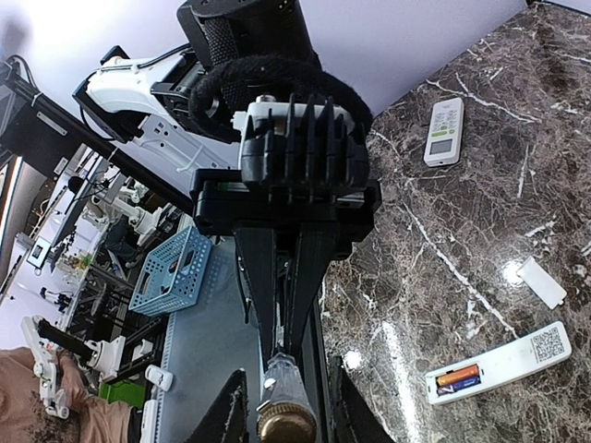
Is pixel (253, 178) farther from the camera than pixel (100, 102)? Answer yes or no. -> No.
Is pixel (477, 390) farther from the camera than pixel (415, 65)? Answer yes or no. -> No.
Is pixel (428, 429) farther from the camera than pixel (159, 373)? Answer yes or no. -> No.
From the camera, how far is pixel (42, 209)? Measure in m. -> 2.998
